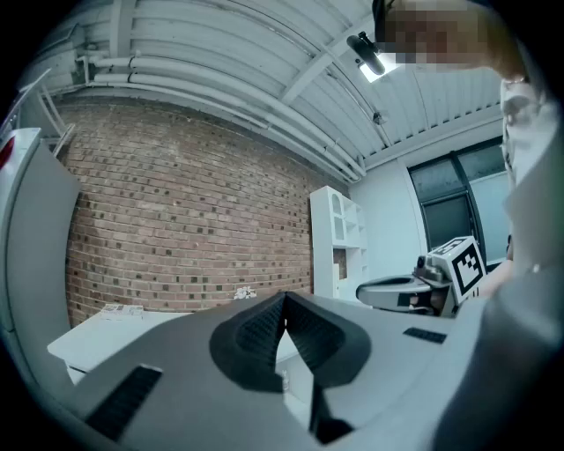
Check whether the distance from the camera to the spot at pixel (327, 284) is below 0.95 m. no
Farther one, the spot at pixel (334, 168) or the spot at pixel (239, 280)? the spot at pixel (334, 168)
How much distance lies between the spot at pixel (327, 284) and the spot at pixel (334, 168), point to point? approx. 1.77 m
what depth is the spot at pixel (239, 201) at approx. 1.11 m
How far does the camera sit from the spot at pixel (322, 120)? approx. 1.52 m
Which one is more distant from the lens: the spot at pixel (190, 312) or the spot at pixel (236, 133)? the spot at pixel (236, 133)
Estimate the real-world distance between the spot at pixel (239, 280) and the spot at pixel (239, 201). approx. 0.66 m
